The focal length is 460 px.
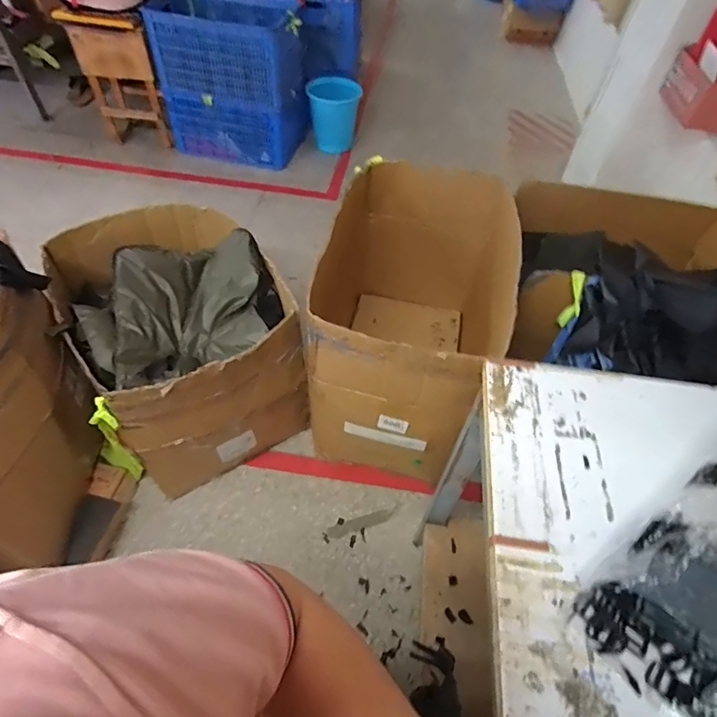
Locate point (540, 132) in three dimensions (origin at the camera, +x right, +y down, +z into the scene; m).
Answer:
(0.968, -1.201, 2.423)

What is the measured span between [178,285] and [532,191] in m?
1.003

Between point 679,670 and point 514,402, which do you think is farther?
point 514,402

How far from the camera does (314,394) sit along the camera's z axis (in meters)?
1.109

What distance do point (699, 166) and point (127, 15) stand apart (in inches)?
85.82

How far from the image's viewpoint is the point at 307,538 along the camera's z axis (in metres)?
1.229

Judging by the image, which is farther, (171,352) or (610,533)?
(171,352)

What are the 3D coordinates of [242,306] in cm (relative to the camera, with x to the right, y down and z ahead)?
(-27.4, -12.3, 107.8)

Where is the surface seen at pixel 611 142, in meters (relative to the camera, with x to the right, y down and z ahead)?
(0.979, -0.834, 1.764)

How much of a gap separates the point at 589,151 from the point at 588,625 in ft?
6.404

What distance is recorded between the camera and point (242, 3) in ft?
6.895

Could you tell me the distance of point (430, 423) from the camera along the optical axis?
1.054 meters

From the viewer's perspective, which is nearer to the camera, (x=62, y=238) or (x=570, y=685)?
(x=570, y=685)

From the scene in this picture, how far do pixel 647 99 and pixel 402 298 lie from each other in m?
1.108

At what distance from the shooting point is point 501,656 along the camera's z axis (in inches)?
17.82

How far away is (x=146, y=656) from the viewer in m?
0.188

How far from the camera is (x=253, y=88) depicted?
6.570 ft

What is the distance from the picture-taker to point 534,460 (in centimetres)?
58.5

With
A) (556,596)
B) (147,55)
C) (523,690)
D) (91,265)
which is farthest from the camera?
(147,55)

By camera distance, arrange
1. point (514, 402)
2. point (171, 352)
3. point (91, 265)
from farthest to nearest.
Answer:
1. point (91, 265)
2. point (171, 352)
3. point (514, 402)

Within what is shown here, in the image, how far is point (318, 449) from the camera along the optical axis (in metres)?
1.338

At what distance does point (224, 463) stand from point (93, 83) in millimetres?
1982

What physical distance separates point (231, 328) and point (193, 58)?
1506 mm
